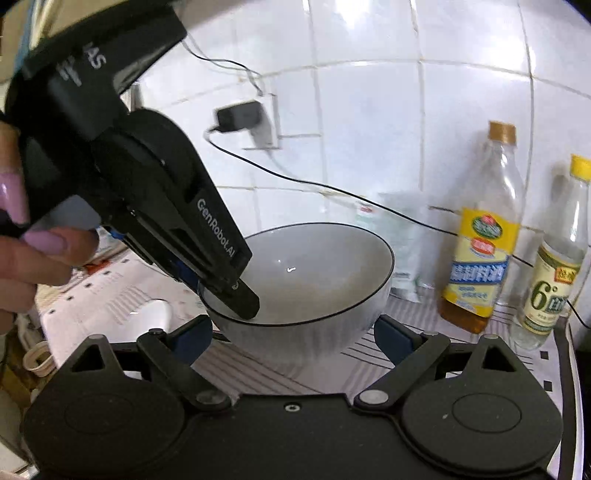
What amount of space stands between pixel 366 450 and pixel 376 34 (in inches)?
15.76

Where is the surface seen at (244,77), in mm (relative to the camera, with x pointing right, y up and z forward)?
(-79, 301, 388)

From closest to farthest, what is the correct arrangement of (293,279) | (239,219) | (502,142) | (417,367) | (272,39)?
(417,367)
(293,279)
(502,142)
(272,39)
(239,219)

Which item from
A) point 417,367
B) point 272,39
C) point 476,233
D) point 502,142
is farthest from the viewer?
point 272,39

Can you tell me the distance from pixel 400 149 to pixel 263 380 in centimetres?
33.6

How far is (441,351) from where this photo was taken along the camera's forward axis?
0.074 m

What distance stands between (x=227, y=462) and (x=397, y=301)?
0.374 meters

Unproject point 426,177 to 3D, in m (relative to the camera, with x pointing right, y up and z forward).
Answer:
(0.181, 0.106, 0.326)

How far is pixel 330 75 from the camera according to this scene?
32.1 cm

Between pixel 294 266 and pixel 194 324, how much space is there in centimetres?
8.7

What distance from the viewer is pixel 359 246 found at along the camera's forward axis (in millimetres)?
165

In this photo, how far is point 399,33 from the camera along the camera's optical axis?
24.0cm

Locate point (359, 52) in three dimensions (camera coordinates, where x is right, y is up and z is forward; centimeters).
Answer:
(9.1, 27.0, 28.3)

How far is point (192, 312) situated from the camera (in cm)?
39.8

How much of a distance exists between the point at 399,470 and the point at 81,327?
0.527m

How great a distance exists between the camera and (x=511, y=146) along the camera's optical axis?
0.201 m

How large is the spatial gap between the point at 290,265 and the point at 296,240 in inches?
0.71

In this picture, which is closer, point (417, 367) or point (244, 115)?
point (417, 367)

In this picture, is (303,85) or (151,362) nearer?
(151,362)

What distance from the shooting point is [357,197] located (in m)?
0.400

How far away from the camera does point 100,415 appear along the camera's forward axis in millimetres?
42

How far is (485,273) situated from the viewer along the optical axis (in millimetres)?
259

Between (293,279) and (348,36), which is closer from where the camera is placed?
(293,279)
